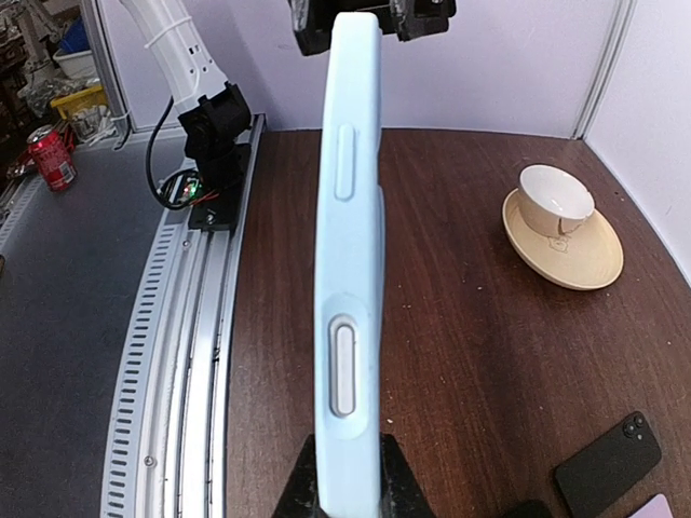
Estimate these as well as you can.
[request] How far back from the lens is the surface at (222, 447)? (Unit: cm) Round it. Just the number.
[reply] 29
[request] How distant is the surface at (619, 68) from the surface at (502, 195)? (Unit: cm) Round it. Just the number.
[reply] 45
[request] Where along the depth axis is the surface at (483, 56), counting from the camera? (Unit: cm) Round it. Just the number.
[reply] 60
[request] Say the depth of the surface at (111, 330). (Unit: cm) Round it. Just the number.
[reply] 36
